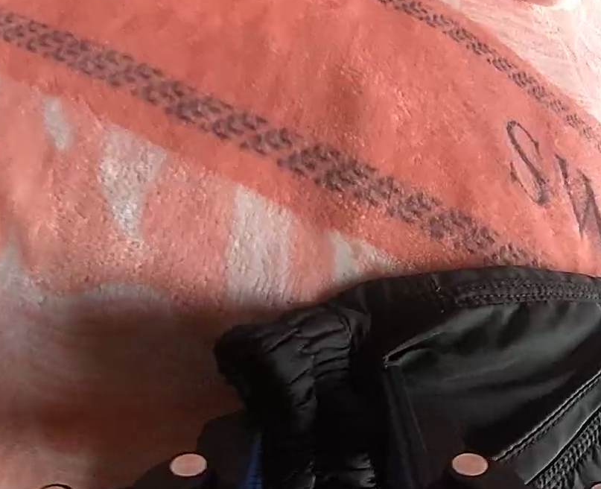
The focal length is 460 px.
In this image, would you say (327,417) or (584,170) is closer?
(327,417)

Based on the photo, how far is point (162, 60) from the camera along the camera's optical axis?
0.478 feet

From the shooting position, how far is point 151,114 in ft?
0.452

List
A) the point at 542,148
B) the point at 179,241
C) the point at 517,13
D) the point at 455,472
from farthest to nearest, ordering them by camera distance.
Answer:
the point at 517,13
the point at 542,148
the point at 179,241
the point at 455,472

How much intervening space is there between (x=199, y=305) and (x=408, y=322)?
0.190 feet

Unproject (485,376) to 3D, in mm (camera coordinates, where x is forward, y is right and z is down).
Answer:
(124, 55, 39)

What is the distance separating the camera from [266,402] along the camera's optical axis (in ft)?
0.343

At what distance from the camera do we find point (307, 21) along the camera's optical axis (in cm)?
17.1

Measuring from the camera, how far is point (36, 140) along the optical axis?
0.124 m

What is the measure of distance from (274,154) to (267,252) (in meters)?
0.033

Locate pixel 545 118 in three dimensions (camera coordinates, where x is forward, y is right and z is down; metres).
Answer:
(0.199, 0.122, -0.064)

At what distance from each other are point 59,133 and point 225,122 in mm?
54

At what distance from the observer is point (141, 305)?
11.8 cm

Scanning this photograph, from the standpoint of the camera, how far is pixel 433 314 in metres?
0.127

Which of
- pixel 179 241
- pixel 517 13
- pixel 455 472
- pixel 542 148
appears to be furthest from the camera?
pixel 517 13

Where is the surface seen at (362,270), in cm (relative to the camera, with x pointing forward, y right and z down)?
(14.0, 1.9, 0.8)

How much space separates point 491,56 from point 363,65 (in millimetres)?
81

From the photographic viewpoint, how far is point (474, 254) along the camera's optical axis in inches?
6.07

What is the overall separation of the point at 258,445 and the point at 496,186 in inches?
5.39

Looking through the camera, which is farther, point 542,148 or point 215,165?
point 542,148

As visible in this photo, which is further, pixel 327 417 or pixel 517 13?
pixel 517 13

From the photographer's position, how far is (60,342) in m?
0.109

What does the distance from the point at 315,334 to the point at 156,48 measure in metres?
0.112
